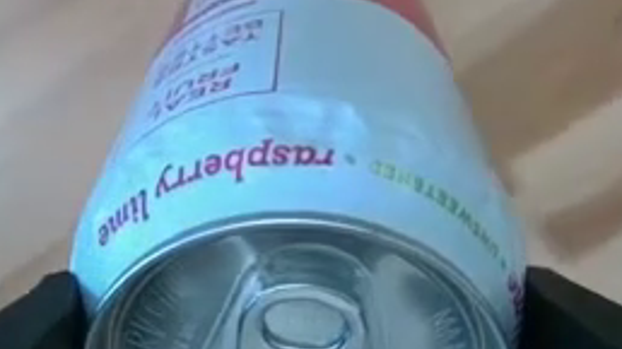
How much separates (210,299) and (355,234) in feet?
0.07

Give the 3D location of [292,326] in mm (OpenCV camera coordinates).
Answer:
(-3, 19, 99)

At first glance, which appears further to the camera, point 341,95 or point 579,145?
point 579,145

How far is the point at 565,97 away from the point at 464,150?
137mm

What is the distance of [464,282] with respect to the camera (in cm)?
9.3

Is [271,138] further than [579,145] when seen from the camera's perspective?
No

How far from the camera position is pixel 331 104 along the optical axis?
0.10 m

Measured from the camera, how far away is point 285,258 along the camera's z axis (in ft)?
0.32

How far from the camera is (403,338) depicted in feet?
0.33

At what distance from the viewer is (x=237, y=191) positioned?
0.09 metres

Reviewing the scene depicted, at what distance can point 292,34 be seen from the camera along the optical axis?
114 mm

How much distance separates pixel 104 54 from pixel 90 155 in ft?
0.10

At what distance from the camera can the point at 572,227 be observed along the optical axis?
252 millimetres

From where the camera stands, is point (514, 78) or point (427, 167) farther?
point (514, 78)

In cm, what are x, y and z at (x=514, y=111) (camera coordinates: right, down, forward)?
(5.8, -1.8, 23.1)

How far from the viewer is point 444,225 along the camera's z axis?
0.09 meters

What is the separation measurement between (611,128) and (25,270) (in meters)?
0.18

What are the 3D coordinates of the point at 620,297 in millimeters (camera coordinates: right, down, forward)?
(100, 40, 266)

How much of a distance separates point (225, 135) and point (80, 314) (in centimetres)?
2.9

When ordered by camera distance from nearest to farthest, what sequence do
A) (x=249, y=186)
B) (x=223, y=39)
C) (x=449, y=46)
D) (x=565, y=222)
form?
(x=249, y=186), (x=223, y=39), (x=449, y=46), (x=565, y=222)

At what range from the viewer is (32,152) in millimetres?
211

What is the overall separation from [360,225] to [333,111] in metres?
0.02

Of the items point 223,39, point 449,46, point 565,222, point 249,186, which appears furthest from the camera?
point 565,222
